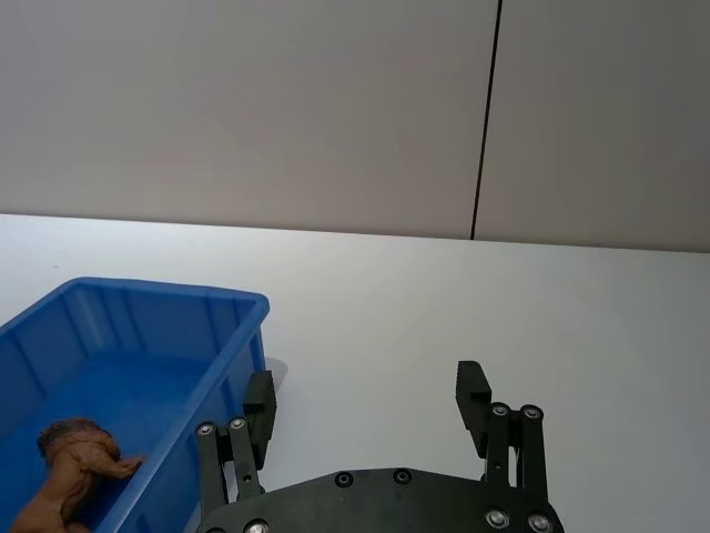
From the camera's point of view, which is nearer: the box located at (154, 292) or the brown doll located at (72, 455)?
the brown doll
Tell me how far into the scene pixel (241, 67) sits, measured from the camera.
about 50.2 centimetres
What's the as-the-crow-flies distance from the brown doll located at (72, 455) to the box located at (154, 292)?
about 13.2 centimetres
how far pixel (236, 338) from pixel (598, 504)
about 25.0 centimetres
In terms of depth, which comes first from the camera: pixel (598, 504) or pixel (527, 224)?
pixel (598, 504)
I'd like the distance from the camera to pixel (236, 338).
about 29.4 centimetres
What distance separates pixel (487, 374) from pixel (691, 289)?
about 26.8 centimetres
